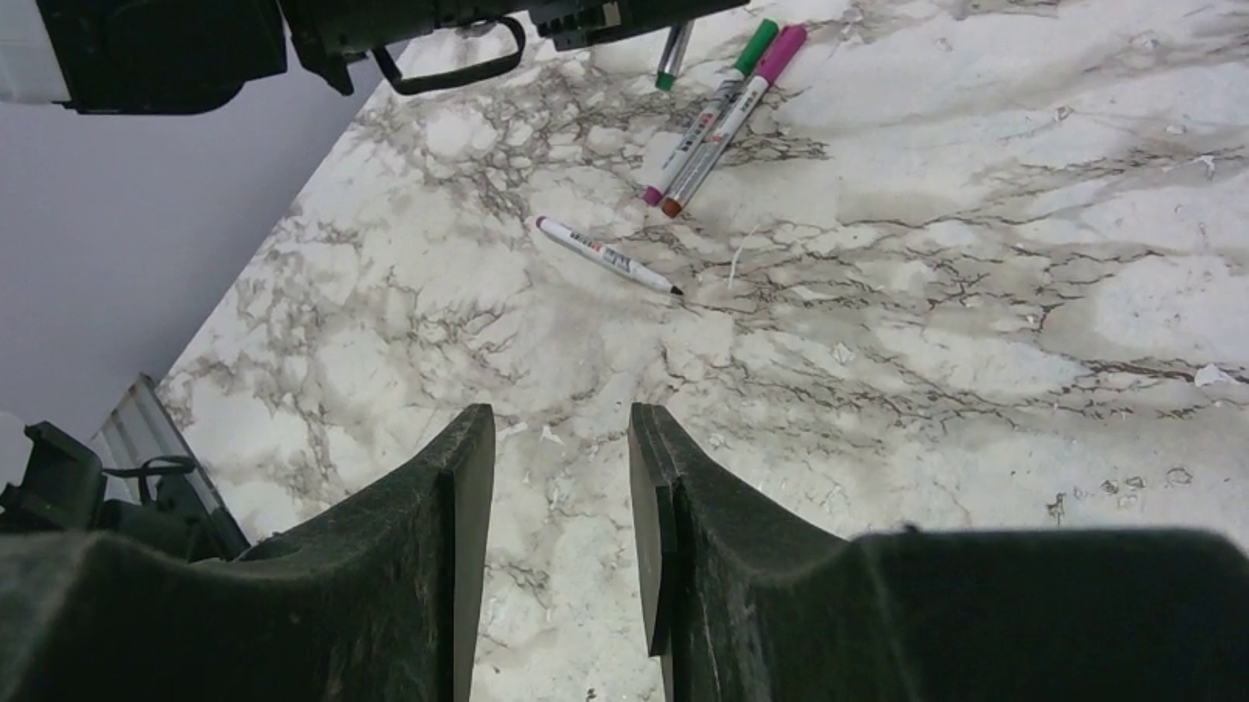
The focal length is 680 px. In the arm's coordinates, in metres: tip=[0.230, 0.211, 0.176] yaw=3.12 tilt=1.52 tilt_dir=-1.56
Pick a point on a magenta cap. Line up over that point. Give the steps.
Magenta cap: at (780, 53)
Going straight down, the gripper lands at: (795, 589)
Offset right in the picture ≈ 0.055 m (measured parallel to the ground, though from here the point appears left of the landing spot)
Offset up in the picture ≈ 0.296 m
Picture right, in the arm's axes = (cos(yaw), sin(yaw)) = (cos(3.12), sin(3.12)) = (-1.000, 0.022)
Picture up, in the arm's axes = (-sin(yaw), cos(yaw)) = (-0.022, -1.000)
Move = offset right * picture right + offset up * picture up = 0.055 * (-1.000, 0.022) + 0.296 * (-0.022, -1.000) = (-0.062, -0.295) m
New position = tip + move = (0.230, 0.211) + (-0.062, -0.295) = (0.168, -0.084) m
Distance to move = sqrt((-0.062)^2 + (-0.295)^2) = 0.301 m
Already lined up (within 0.02 m)? 0.301 >= 0.02, so no
